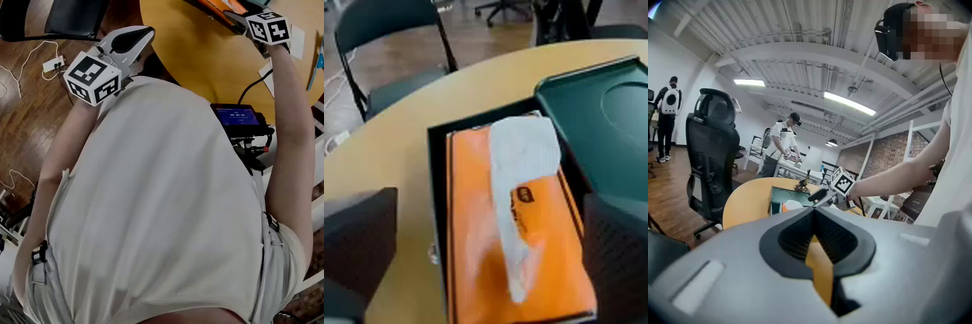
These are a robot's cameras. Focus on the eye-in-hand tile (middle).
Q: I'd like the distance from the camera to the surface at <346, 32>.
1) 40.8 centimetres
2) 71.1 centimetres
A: 2)
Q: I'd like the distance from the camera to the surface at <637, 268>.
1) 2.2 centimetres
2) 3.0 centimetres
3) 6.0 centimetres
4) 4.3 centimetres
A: 3)
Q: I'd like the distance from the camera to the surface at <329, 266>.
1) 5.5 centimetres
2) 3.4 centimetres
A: 1)
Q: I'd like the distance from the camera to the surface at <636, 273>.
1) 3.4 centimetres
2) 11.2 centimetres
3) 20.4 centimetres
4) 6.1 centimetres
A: 4)
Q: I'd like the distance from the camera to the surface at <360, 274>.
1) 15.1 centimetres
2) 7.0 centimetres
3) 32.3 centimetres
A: 2)
